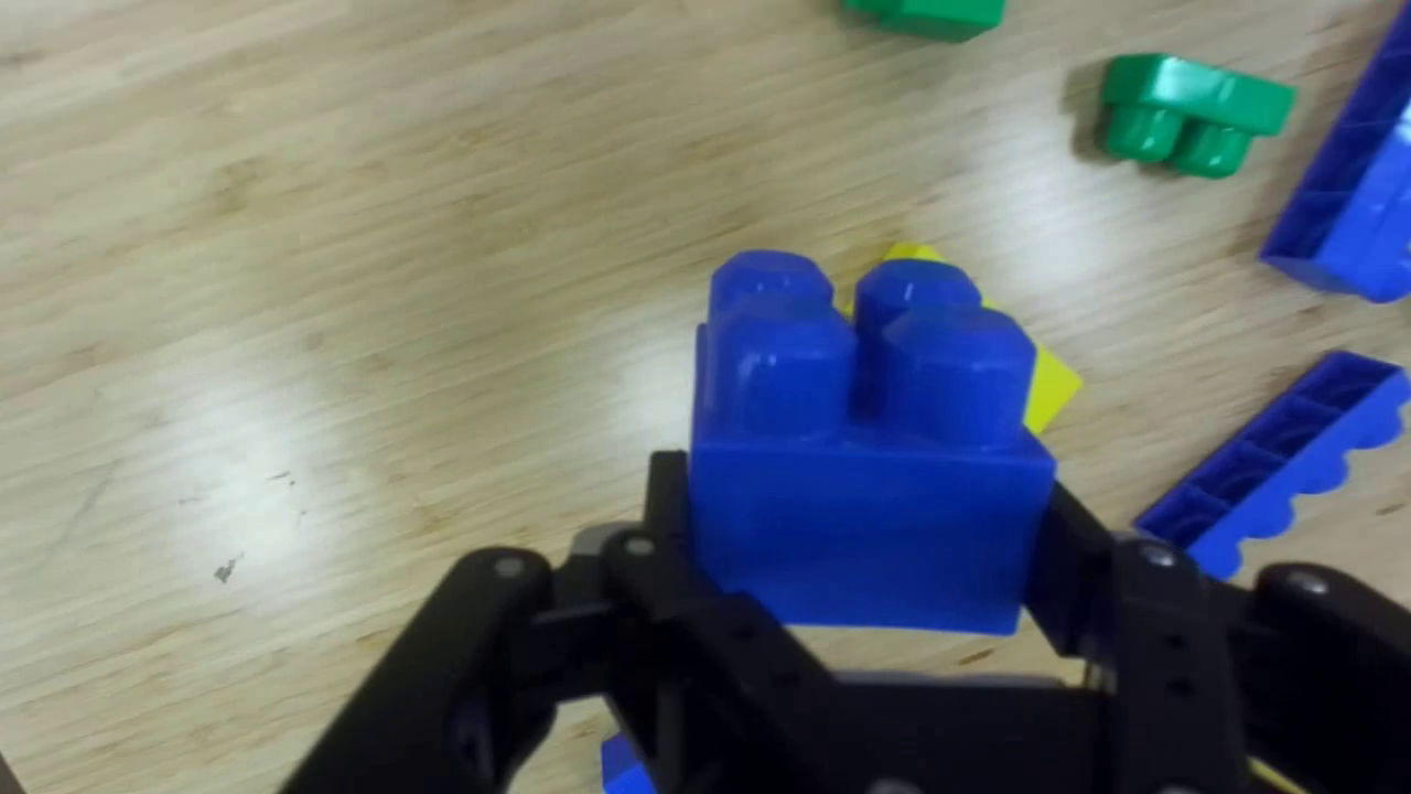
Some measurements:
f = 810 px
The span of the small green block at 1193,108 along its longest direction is 7 cm.
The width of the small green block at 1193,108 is 4 cm.
